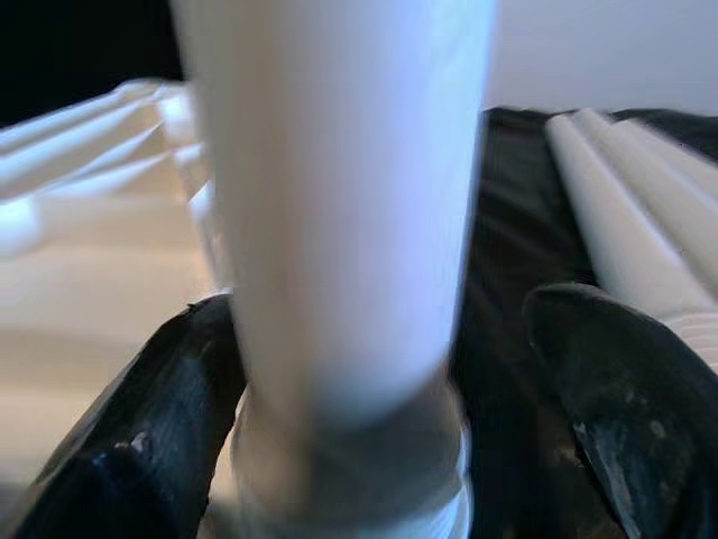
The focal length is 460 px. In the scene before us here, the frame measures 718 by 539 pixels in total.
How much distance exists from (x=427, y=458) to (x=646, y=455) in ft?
0.110

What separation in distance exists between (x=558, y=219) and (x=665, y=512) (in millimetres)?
237

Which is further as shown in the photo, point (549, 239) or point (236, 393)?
point (549, 239)

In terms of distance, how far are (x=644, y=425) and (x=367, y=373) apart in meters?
0.040

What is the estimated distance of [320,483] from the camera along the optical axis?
76mm

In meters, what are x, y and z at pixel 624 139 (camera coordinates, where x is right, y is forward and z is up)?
(0.209, 0.352, 0.095)

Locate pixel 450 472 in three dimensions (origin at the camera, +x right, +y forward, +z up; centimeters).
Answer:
(1.8, 8.5, -3.9)

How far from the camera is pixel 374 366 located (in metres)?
0.066

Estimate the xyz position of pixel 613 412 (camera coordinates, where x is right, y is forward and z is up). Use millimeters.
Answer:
(40, 70, -23)

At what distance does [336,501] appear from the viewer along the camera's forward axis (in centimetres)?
7.6

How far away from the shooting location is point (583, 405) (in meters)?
0.077

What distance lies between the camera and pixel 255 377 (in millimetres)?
76

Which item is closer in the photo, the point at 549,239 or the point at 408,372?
the point at 408,372

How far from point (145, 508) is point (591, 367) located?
0.071 meters

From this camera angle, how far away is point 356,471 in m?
0.075

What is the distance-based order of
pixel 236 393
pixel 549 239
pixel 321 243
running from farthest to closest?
pixel 549 239, pixel 236 393, pixel 321 243

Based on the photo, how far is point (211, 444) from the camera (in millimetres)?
74

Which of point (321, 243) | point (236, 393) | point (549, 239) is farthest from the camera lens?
point (549, 239)

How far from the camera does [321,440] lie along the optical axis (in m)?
0.074

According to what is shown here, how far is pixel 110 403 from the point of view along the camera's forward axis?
0.062 m

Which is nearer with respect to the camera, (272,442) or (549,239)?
(272,442)

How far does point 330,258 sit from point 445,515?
0.061m
